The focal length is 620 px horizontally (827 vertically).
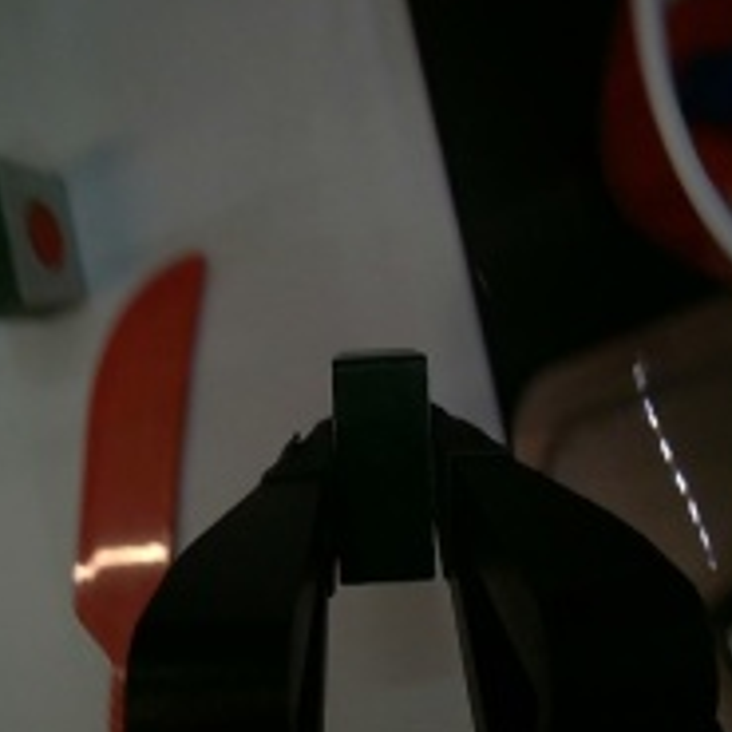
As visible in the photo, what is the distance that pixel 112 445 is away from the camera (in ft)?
0.745

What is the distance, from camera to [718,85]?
6.26 inches

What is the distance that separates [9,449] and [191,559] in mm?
185

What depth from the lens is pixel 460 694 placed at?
0.696ft

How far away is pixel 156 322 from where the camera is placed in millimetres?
223

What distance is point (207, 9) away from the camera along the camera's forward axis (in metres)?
0.217

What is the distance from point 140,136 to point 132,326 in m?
0.052

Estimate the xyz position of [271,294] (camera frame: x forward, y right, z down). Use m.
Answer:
(0.217, -0.033, -0.019)

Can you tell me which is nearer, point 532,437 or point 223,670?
point 223,670

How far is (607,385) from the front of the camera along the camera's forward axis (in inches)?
7.64

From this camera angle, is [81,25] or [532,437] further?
[81,25]

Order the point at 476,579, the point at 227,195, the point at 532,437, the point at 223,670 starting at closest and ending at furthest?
the point at 223,670 < the point at 476,579 < the point at 532,437 < the point at 227,195

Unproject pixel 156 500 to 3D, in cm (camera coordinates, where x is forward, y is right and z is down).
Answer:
(22.5, -7.7, 3.7)

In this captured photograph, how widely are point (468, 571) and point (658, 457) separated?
0.112 meters

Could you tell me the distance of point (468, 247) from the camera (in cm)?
20.7

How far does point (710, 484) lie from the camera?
7.81 inches

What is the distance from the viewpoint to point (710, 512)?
198 mm

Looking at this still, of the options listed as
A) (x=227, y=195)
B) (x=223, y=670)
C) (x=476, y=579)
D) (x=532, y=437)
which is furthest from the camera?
(x=227, y=195)

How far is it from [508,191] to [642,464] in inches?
3.13

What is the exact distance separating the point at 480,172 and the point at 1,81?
180mm

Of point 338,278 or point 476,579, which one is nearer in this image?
point 476,579

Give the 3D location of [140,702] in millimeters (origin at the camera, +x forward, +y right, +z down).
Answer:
(69, -26, 29)

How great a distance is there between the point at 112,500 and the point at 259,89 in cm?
12.5
